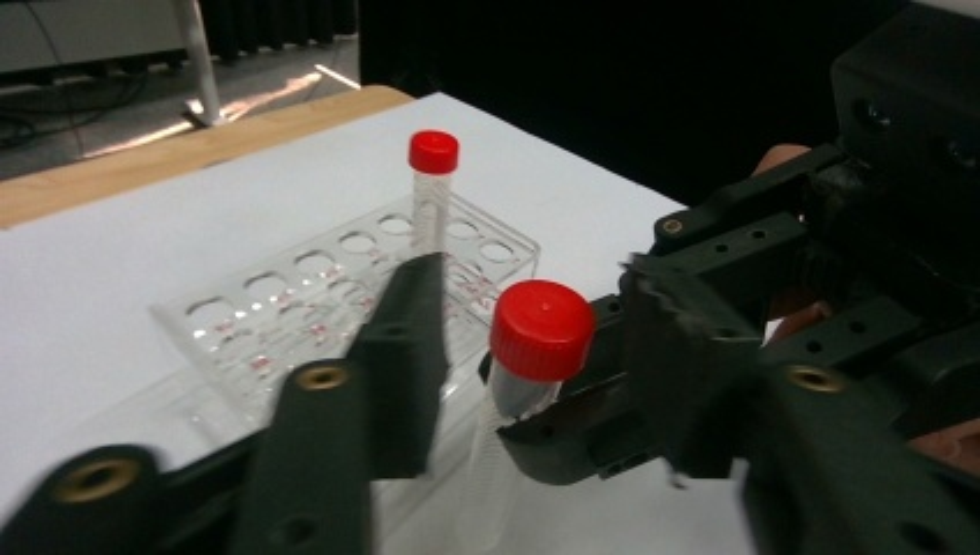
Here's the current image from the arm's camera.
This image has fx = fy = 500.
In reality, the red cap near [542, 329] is 2 centimetres wide.
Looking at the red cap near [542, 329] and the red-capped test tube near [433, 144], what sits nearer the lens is the red cap.
